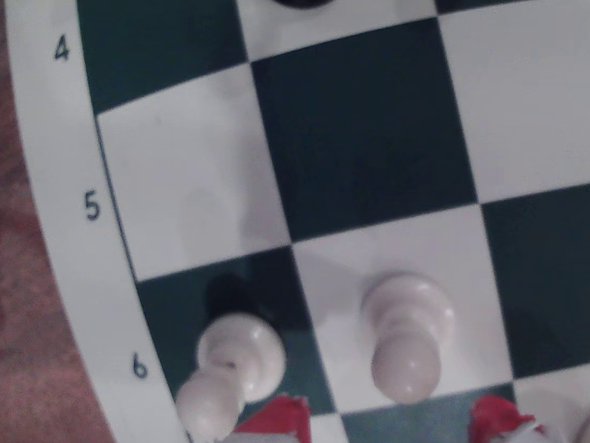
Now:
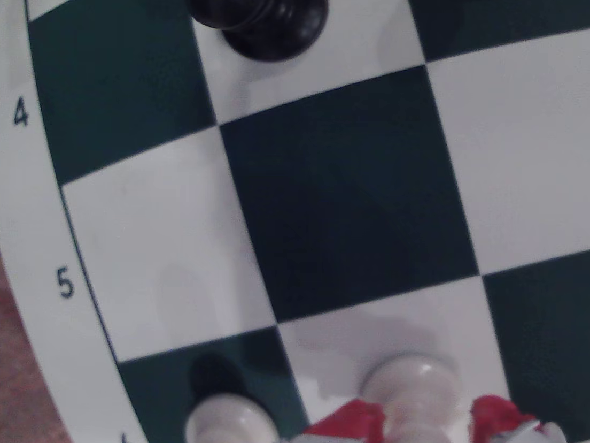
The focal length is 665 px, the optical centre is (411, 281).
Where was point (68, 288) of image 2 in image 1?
[95, 210]
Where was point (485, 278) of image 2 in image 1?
[483, 206]
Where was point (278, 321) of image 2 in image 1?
[293, 241]
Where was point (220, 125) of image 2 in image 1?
[252, 63]
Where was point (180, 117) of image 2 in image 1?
[214, 54]
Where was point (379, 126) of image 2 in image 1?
[394, 68]
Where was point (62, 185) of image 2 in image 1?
[97, 114]
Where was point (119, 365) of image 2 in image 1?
[138, 284]
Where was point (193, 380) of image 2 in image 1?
[208, 299]
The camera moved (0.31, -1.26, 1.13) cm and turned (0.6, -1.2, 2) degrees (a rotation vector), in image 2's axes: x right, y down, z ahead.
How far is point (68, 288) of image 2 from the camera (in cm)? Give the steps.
Same point in image 1: (95, 210)
Lens distortion: too large to triangulate
Depth ≈ 11.4 cm
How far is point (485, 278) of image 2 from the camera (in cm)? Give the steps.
Same point in image 1: (483, 206)
Lens distortion: small
With the camera's turn undone = (483, 206) rotated by (-0.6, 1.2, -2) degrees = (494, 210)
Parallax in y = 210 - 278 = -68 px
Pixels from centre = 210 - 281 = -71 px
Depth = (focal length × move down - pixels from centre × move ahead) / parallax = (665 × (-1.26) - (-71) × 1.13) / (-68) = (-837.9 - (-80.23)) / (-68) = -757.67 / (-68) = 11.1 cm
